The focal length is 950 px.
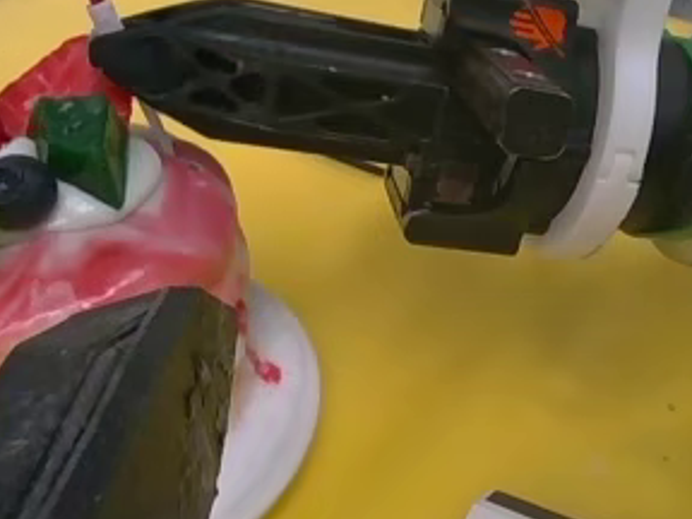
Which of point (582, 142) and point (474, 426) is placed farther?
point (474, 426)

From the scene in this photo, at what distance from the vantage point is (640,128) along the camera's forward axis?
19.5 cm

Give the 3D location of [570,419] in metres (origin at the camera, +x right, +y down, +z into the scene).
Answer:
(0.058, 0.041, 0.242)

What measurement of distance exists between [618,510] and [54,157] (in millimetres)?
147

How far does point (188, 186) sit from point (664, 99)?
104mm

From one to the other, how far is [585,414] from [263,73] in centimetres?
12.0

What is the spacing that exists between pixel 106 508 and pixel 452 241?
162 millimetres

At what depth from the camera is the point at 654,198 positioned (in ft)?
0.681

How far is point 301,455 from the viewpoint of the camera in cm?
22.5

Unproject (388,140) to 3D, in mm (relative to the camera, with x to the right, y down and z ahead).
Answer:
(10, -26, 208)

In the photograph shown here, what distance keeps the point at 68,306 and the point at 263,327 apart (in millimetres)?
75

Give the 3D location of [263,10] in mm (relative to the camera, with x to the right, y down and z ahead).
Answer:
(-17, -54, 208)

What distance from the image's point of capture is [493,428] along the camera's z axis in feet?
0.789

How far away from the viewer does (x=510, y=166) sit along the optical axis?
0.692 feet

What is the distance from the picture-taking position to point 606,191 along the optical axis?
0.656 feet

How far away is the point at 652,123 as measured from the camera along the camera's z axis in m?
0.195

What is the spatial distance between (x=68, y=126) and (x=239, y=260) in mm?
46

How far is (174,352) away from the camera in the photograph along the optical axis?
0.081 meters

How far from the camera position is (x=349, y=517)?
0.723ft

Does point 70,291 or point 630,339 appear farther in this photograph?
point 630,339

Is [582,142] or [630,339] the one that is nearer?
[582,142]
